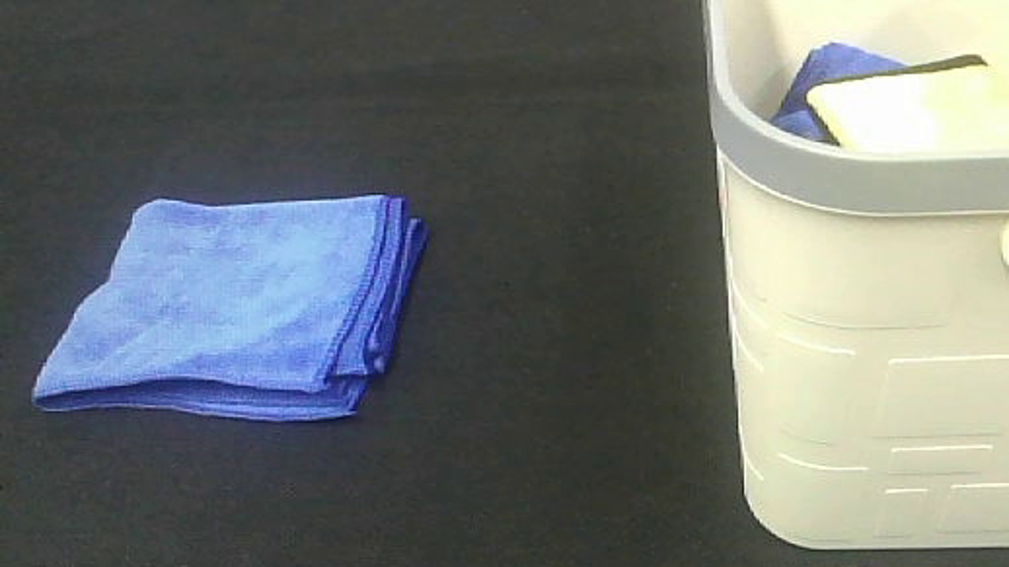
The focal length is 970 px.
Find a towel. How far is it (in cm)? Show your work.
Position in the image: (236, 310)
Endpoints: (78, 307), (400, 307)
Size in the image = 400 - 78 = 322 px
True size ~ 17.5 cm
Depth = focal length * true size / size in the image = 970 * 17.5 / 322 = 52.7 cm
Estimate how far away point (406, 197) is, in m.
0.632
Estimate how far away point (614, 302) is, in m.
0.553
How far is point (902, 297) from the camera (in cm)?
30.6
